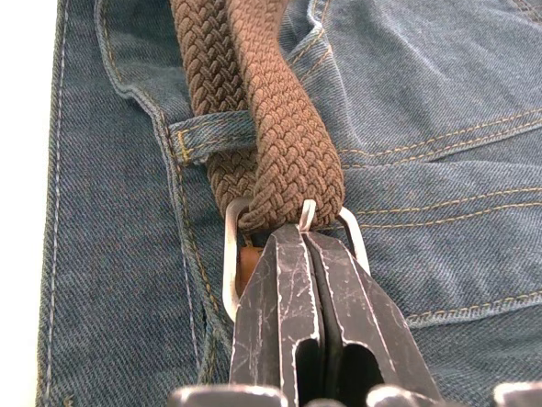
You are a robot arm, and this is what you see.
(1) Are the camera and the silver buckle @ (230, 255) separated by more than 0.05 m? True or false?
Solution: True.
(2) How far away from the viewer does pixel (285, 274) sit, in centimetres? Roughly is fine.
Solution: 7 cm.
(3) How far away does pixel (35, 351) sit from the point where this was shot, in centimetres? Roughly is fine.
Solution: 10 cm.
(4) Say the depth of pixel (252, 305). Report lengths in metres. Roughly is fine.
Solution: 0.07 m.
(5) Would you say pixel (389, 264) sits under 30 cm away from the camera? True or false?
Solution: True.
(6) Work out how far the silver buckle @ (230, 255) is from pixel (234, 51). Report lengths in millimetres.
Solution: 65 mm.
